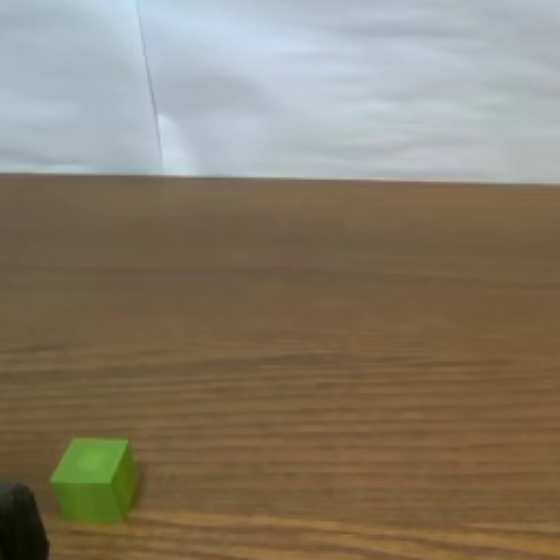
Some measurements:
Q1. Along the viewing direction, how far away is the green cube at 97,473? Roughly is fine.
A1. 0.30 m

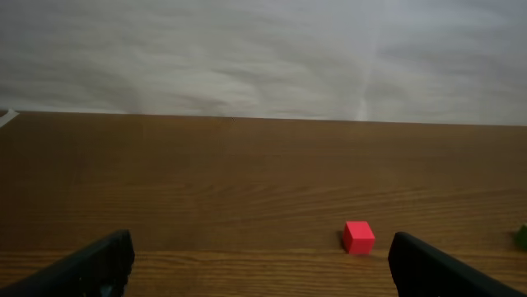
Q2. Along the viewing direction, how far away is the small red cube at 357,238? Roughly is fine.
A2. 0.30 m

